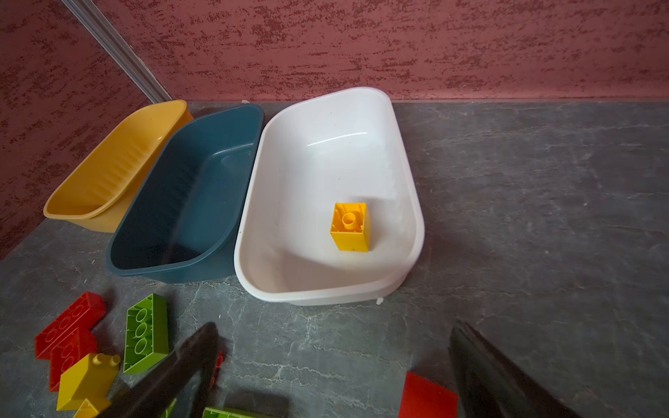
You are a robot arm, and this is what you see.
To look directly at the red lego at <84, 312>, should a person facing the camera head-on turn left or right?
right
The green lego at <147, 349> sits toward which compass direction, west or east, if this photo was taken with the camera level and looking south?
east
